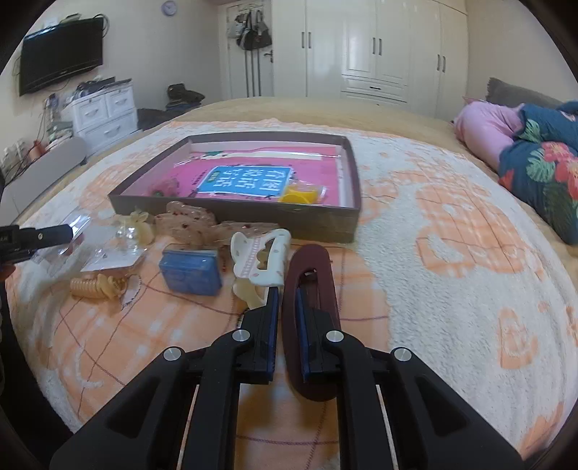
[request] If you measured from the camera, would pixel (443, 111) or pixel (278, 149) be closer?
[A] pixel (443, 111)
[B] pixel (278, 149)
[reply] B
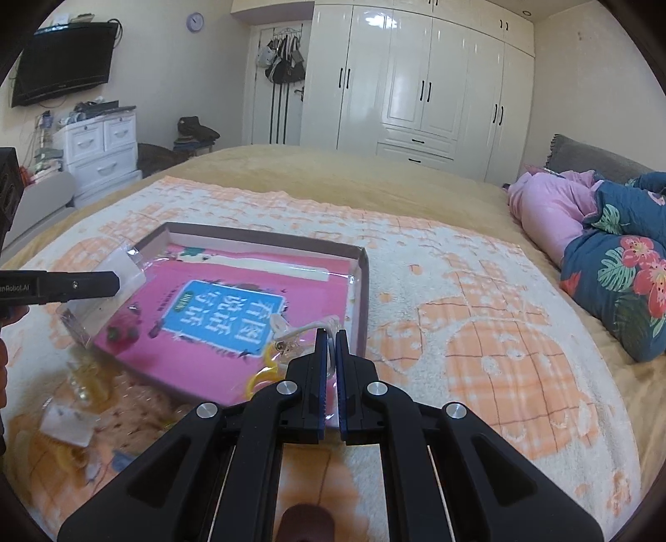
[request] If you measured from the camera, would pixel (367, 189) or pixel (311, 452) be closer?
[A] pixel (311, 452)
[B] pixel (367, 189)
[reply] A
